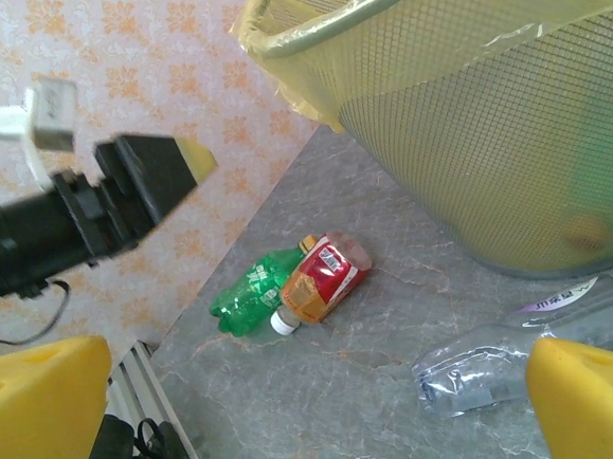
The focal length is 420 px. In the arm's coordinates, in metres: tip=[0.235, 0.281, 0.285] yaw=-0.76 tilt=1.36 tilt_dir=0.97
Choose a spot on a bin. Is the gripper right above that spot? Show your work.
Bin: pixel (505, 110)
Where the gripper would land: below the image
Error right in the image ≈ 0.066 m
Error up in the image ≈ 0.141 m
Image right, in the arm's axes = (cos(yaw), sin(yaw)) = (cos(-0.76), sin(-0.76)) = (0.725, -0.689)
Image up, in the arm's axes = (-sin(yaw), cos(yaw)) = (0.689, 0.725)
Move = error right × image right + error up × image up = 0.066 × (0.725, -0.689) + 0.141 × (0.689, 0.725) = (0.145, 0.057) m
Goal = tip + move = (0.235, 0.281) + (0.145, 0.057) = (0.380, 0.338) m
Length of the move = √(0.145² + 0.057²) = 0.156 m
Lined up (within 0.02 m)? 0.156 ≥ 0.02, so no
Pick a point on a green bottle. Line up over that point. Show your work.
Green bottle: pixel (253, 288)
Where the gripper would land: below the image
Error right in the image ≈ -0.254 m
Error up in the image ≈ 0.258 m
Image right, in the arm's axes = (cos(yaw), sin(yaw)) = (cos(-0.76), sin(-0.76)) = (0.725, -0.689)
Image up, in the arm's axes = (-sin(yaw), cos(yaw)) = (0.689, 0.725)
Move = error right × image right + error up × image up = -0.254 × (0.725, -0.689) + 0.258 × (0.689, 0.725) = (-0.006, 0.362) m
Goal = tip + move = (0.235, 0.281) + (-0.006, 0.362) = (0.229, 0.643) m
Length of the move = √((-0.006)² + 0.362²) = 0.362 m
Lined up to begin with (within 0.02 m)? 0.362 ≥ 0.02, so no
